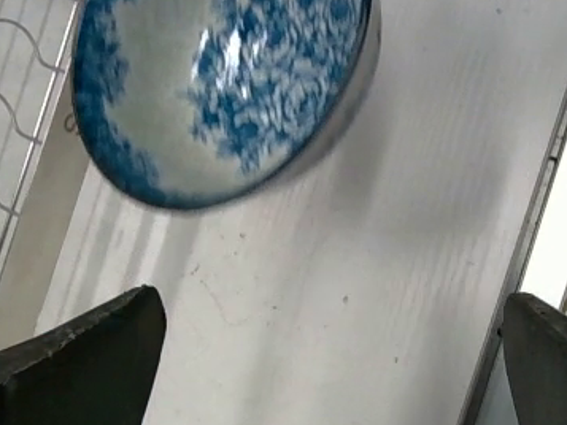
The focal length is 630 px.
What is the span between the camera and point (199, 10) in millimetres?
244

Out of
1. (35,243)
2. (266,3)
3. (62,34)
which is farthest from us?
(62,34)

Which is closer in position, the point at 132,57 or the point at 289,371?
the point at 132,57

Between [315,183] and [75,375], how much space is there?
217 millimetres

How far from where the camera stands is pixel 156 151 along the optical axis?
0.235 meters

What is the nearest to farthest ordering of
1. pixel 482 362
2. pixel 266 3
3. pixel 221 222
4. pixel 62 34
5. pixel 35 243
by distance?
pixel 266 3
pixel 482 362
pixel 35 243
pixel 221 222
pixel 62 34

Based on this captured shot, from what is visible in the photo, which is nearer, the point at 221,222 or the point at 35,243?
the point at 35,243

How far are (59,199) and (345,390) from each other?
16.4cm

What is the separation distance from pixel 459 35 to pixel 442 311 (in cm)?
13.1

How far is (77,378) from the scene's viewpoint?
11.0cm

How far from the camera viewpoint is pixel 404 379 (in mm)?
284

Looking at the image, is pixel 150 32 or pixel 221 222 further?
pixel 221 222

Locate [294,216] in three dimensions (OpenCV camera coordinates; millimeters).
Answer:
(6, 2, 319)

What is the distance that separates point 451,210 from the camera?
0.284 metres

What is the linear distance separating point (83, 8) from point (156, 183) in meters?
0.067

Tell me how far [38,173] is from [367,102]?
0.156m

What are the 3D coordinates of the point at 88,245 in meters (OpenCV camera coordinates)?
(-0.112, 0.019, 0.373)

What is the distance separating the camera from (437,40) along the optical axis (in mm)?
297

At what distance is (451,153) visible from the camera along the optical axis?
28.8 centimetres

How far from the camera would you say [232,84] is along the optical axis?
24.0cm

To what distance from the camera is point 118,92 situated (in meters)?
0.239

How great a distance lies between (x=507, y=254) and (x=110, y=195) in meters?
0.224

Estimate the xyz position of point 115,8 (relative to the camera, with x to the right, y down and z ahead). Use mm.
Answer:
(-60, -73, 234)
